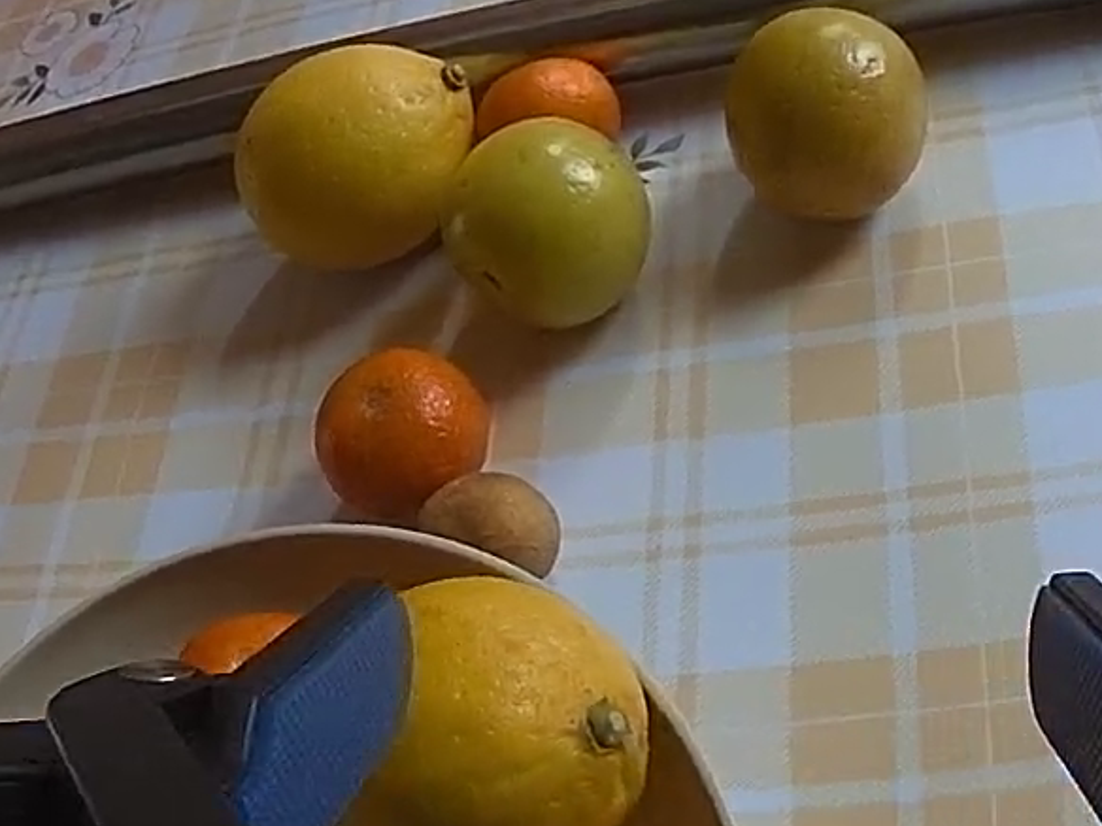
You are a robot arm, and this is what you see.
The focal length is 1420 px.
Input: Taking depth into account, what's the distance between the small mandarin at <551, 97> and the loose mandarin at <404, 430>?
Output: The distance is about 9.3 cm.
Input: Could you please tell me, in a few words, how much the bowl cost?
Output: The photo can't show that.
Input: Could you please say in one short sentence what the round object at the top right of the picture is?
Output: It is a yellow-green citrus fruit.
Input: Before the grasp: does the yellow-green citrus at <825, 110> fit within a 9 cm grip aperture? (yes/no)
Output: Yes
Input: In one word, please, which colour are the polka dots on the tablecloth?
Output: Plaid
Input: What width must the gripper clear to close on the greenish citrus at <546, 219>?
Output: 4.7 cm, roughly.
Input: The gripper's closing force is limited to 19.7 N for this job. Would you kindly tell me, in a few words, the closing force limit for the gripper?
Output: The limit is 19.7 N.
